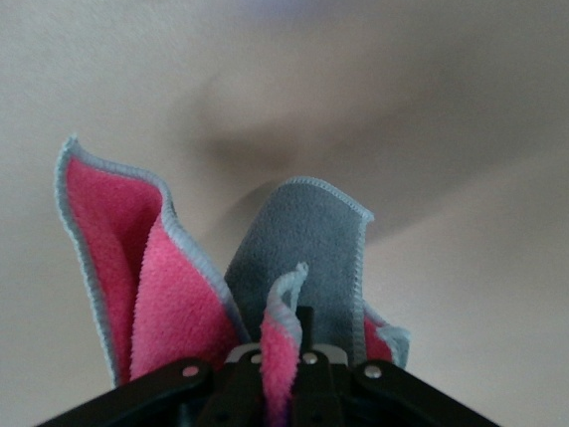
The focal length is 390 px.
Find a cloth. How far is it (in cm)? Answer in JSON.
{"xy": [190, 278], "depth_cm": 13.2}
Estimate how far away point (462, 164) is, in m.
0.248
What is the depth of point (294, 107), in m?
0.218
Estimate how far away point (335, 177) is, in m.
0.242
